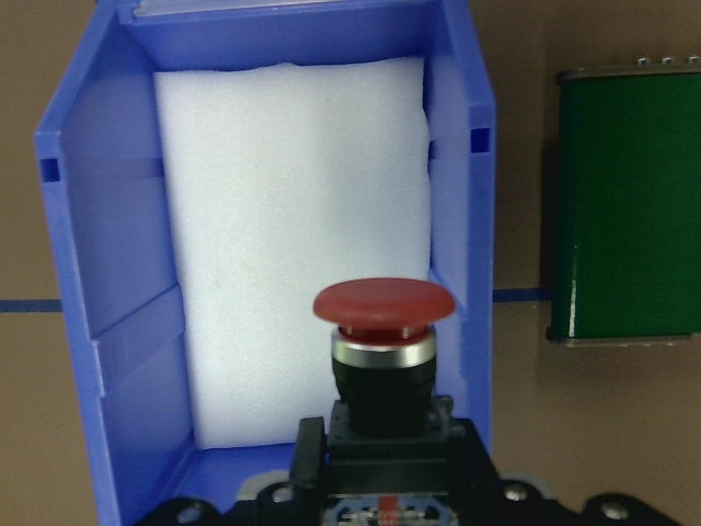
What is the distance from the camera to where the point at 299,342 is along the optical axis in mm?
350

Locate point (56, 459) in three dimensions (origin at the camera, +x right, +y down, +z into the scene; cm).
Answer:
(-23.6, 15.5, 40.2)

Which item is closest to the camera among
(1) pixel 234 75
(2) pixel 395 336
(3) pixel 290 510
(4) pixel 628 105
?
(3) pixel 290 510

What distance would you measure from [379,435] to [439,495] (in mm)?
22

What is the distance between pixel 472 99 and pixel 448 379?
0.143 m

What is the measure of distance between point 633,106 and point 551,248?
0.112m

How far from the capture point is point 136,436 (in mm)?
284

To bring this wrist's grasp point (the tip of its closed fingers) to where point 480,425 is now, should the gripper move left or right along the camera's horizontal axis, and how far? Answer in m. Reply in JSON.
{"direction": "right", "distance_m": 0.049}

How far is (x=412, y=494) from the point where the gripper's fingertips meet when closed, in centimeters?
2.6

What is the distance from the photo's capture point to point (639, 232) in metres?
0.299

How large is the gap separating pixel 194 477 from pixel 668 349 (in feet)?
1.172

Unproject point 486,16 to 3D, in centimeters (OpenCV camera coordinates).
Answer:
(8.9, -16.5, 33.7)

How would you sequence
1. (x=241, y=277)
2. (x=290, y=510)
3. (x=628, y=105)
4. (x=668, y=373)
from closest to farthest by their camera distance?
(x=290, y=510)
(x=628, y=105)
(x=241, y=277)
(x=668, y=373)

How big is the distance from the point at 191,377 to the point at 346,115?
0.681 feet

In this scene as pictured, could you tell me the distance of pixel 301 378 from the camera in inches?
13.96

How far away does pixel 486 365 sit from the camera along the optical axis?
0.241 m

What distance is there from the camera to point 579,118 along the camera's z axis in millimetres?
286

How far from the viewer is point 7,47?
339 mm

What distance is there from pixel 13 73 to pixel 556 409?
1.511 feet

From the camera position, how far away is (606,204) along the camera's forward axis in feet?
0.970

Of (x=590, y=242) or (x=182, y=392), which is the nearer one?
(x=590, y=242)

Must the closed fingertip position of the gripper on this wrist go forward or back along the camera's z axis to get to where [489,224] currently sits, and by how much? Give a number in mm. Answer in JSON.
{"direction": "forward", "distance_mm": 68}

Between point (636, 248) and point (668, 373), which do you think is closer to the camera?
point (636, 248)

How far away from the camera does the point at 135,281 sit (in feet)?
0.947

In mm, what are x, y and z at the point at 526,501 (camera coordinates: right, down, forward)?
(37, 51, 109)

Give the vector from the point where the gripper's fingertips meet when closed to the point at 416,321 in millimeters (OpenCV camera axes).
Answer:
(5, -42, -22)

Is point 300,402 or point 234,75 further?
point 300,402
